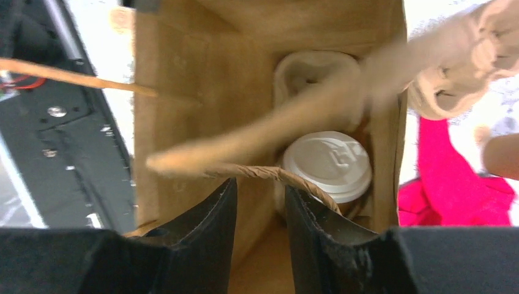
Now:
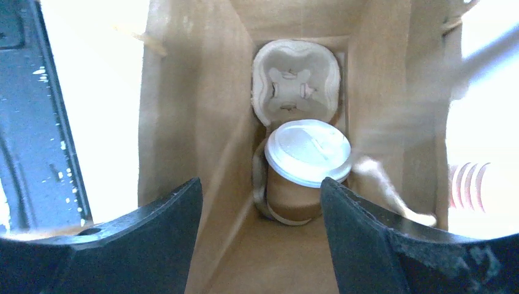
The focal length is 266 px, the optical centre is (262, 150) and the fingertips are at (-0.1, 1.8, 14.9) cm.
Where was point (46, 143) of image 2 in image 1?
[121, 183]
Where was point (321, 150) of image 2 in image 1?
[338, 164]
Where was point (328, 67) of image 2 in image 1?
[352, 75]
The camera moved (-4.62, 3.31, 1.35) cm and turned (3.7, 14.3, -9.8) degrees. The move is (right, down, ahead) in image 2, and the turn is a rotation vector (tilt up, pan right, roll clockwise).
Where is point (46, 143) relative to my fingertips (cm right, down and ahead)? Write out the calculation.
Same point in image 1: (121, 183)
Lens distortion: small
Without the rotation = (121, 183) rotated by (-3.7, -14.3, 9.8) degrees = (13, 173)
Disparity in x = 13 - 46 = -33 px
Pixels from centre = 13 - 262 = -249 px
Depth = (focal length * move right - pixels from centre * move ahead) / disparity = (266 * (-4.62) - (-249) * 1.35) / (-33) = (-1228.92 - (-336.15)) / (-33) = -892.77 / (-33) = 27.1 cm
Right of the camera ≈ -22.4 cm
Down from the camera ≈ -0.7 cm
From the fingertips = (right, down, depth) - fingertips = (-22.4, -0.7, 27.1) - (-0.1, 1.8, 14.9) = (-22.3, -2.5, 12.2) cm
Between the fingers? no
